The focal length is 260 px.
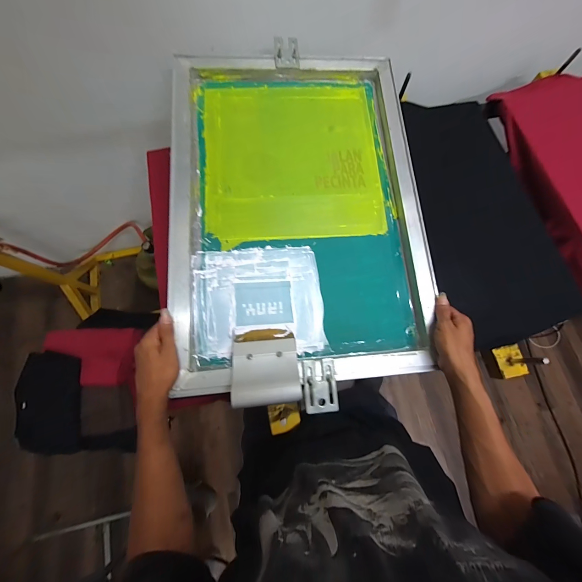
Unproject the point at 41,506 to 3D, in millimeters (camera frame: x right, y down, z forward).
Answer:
(-1057, 910, 1144)

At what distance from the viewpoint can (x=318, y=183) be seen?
0.53 m

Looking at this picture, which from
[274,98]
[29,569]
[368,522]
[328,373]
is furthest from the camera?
[29,569]

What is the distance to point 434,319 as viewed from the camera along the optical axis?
457 mm

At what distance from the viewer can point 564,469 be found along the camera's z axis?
49.05 inches

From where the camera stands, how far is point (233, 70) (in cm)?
55.4

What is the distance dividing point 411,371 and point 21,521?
5.616ft

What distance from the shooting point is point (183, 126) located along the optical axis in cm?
50.7

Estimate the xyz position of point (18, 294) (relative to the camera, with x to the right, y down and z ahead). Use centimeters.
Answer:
(-151.3, 1.9, 148.1)

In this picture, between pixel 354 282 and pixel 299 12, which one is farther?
pixel 299 12

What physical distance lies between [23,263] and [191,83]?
977 mm

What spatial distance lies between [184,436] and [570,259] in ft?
4.92

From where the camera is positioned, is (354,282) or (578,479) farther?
(578,479)

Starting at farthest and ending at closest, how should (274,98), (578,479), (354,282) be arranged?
(578,479) → (274,98) → (354,282)

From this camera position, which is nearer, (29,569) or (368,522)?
(368,522)

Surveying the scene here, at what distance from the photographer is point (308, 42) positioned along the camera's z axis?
2.137 ft

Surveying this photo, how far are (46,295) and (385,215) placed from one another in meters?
1.91

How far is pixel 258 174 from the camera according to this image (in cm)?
52.8

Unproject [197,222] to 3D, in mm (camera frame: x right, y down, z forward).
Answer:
(-177, -130, 495)

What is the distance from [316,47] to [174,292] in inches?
27.87

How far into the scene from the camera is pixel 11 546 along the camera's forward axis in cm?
112.1

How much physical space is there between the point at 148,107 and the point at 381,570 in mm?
1586

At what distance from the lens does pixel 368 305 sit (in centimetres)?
48.6
